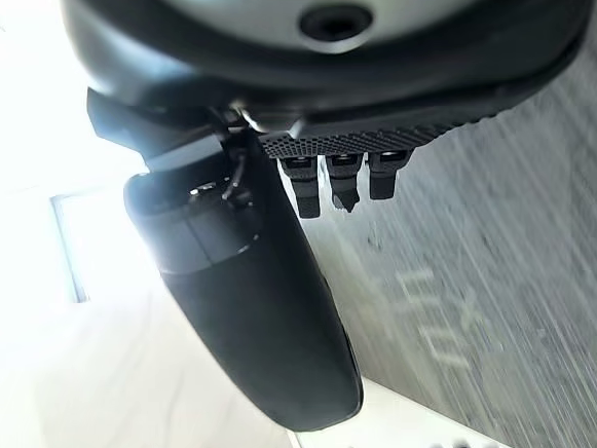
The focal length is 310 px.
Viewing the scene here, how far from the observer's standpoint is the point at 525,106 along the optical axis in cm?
68.6

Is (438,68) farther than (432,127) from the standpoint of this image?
No

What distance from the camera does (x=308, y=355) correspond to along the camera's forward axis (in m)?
0.066

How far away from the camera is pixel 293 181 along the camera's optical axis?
0.529ft

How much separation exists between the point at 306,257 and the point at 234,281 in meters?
0.017

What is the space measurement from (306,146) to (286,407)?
7.6 centimetres

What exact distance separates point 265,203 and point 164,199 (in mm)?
18

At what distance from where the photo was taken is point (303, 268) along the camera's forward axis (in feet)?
0.223

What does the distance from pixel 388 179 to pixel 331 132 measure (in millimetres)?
130

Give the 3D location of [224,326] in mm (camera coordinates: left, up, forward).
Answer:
(16, -22, 66)

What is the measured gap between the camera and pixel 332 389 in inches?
2.81

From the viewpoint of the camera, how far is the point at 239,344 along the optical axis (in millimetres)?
67

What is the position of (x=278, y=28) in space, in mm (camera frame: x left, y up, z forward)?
(3, 25, 41)

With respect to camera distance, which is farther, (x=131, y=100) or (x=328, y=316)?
(x=328, y=316)

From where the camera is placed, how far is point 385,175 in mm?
178

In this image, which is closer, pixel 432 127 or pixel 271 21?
pixel 271 21

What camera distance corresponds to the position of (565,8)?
4.1 centimetres

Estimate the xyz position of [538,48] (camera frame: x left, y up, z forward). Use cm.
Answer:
(-3.4, 2.5, 4.4)

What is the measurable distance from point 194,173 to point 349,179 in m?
0.124

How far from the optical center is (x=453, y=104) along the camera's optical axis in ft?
0.165
